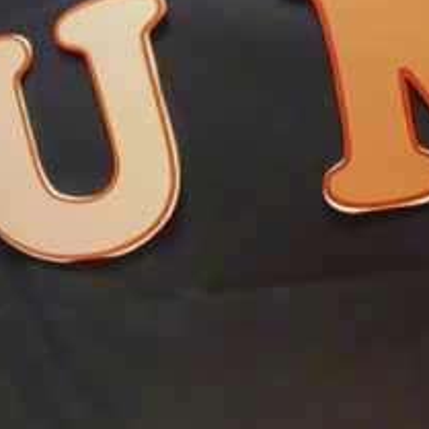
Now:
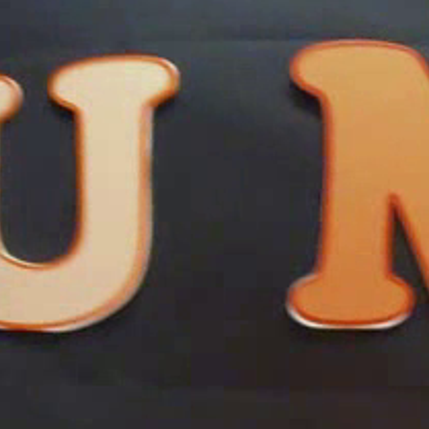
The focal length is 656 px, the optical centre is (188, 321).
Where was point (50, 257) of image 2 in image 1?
[95, 188]
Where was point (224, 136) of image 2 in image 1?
[224, 45]
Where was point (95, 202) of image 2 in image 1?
[121, 130]
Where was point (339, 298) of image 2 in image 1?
[373, 180]
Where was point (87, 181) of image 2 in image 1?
[109, 113]
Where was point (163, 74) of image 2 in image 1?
[150, 0]
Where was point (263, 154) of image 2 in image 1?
[265, 55]
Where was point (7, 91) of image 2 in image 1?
[19, 47]
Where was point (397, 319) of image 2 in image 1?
out of view
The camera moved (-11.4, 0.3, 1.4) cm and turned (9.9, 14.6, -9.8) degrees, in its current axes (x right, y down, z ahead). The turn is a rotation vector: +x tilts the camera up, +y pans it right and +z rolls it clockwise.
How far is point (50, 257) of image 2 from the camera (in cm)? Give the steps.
Same point in image 1: (95, 188)
Lens distortion: too large to triangulate
Depth by eye: about 65.4 cm
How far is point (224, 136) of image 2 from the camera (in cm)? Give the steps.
Same point in image 1: (224, 45)
Lens distortion: too large to triangulate
Depth by eye: about 62.9 cm
